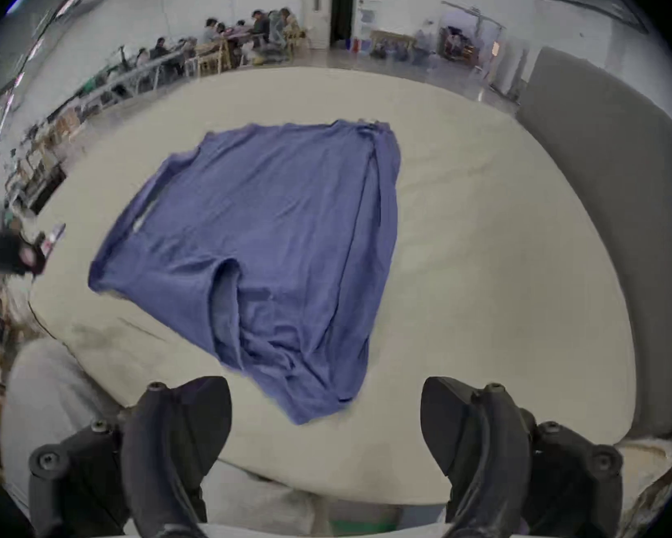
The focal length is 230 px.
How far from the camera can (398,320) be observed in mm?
258

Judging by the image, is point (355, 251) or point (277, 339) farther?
point (355, 251)

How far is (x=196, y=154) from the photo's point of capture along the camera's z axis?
425 mm

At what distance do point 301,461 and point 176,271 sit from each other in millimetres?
283

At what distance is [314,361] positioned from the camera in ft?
0.753

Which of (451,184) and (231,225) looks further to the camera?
(451,184)

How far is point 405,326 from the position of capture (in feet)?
0.834

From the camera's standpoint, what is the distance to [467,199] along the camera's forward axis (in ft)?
1.247

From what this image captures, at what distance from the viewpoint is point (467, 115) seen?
0.667 meters

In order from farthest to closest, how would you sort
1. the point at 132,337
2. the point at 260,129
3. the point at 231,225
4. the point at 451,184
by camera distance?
the point at 260,129
the point at 451,184
the point at 231,225
the point at 132,337

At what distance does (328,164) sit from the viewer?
0.401 m

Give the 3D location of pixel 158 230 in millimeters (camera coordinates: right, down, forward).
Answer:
(-292, -65, 305)

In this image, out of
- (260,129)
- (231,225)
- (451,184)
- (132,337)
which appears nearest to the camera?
(132,337)

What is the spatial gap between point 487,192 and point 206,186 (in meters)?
0.554

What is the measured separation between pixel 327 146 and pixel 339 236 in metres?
0.246

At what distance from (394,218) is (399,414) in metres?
0.262

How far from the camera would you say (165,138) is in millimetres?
490

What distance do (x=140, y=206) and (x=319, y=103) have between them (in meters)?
0.556

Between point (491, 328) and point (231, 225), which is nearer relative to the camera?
point (491, 328)

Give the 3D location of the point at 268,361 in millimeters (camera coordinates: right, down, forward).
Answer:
(-72, 99, 229)

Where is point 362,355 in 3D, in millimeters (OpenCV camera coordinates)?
(29, 92, 236)

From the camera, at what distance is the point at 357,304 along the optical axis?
265 mm

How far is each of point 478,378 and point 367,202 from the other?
0.955 feet
